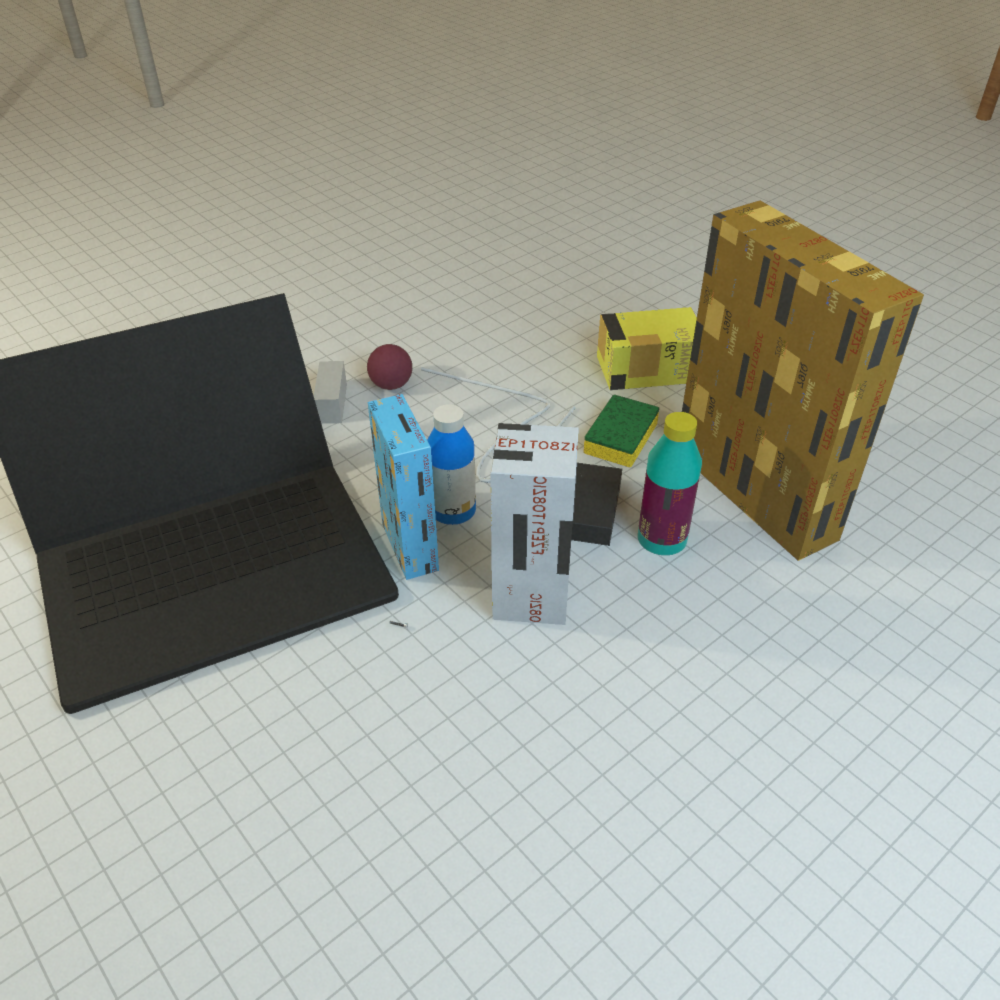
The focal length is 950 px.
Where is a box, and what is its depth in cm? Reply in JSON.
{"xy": [404, 485], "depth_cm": 87.6}
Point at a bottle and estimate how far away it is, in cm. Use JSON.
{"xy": [670, 487], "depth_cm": 92.1}
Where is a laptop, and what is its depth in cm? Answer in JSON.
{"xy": [180, 498], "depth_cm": 101.7}
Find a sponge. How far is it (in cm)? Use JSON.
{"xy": [621, 430], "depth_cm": 109.4}
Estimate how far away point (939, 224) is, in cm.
151.7
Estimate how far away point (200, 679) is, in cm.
87.2
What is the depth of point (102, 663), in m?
0.870
